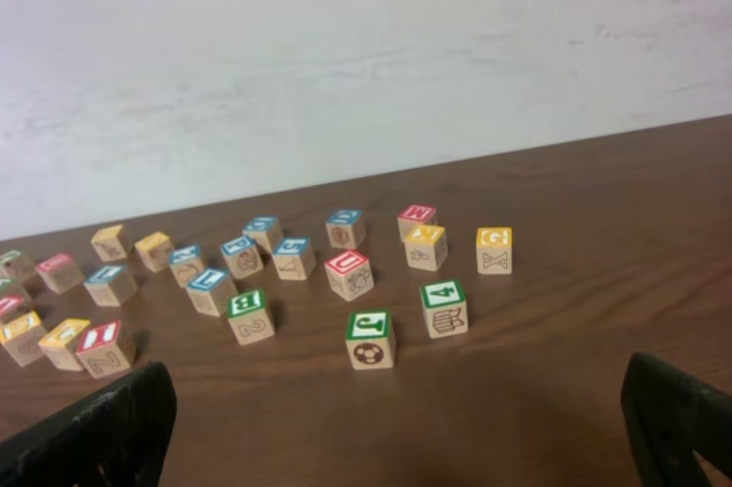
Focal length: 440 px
Query: Determine the physical width of the yellow-faced cube seen at (426, 246).
Result: 0.038 m
Query: depth of the yellow-faced cube seen at (426, 246)
Result: 0.398 m
